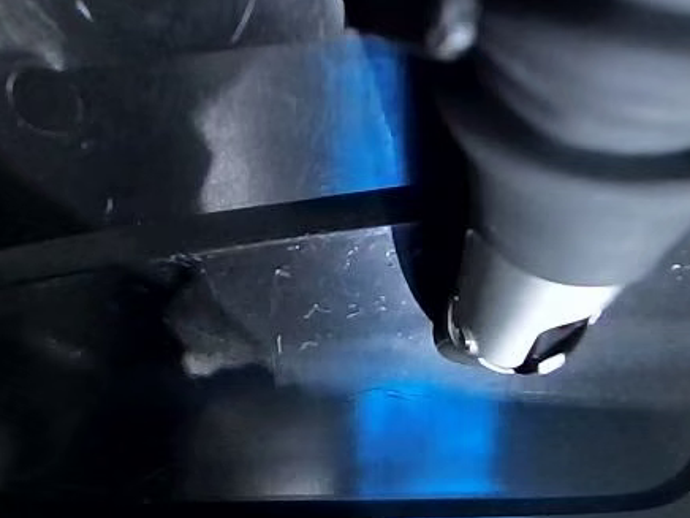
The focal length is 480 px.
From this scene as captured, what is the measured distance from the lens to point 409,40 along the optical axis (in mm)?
71

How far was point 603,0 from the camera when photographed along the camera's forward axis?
0.245ft

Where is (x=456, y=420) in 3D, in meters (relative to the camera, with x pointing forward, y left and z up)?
(0.148, -0.035, -0.050)

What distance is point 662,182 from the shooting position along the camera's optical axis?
0.233 feet

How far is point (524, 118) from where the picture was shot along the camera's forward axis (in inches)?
3.65

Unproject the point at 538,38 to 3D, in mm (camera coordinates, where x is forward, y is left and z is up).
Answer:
(83, -35, 40)

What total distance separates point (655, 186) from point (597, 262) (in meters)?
0.015

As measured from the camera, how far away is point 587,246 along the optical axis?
0.252 ft

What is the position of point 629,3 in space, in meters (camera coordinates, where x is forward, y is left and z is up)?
(0.074, -0.046, 0.041)

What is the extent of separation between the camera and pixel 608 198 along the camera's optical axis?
7.8cm

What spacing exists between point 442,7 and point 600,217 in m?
0.040

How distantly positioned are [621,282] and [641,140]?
0.102 feet

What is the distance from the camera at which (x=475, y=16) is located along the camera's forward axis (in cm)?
8.1

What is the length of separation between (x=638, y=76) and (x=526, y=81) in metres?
0.019

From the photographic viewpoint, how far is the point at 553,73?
8.6 cm

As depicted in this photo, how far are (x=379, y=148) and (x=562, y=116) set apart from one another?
0.036 metres

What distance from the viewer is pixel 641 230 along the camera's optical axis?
0.068m
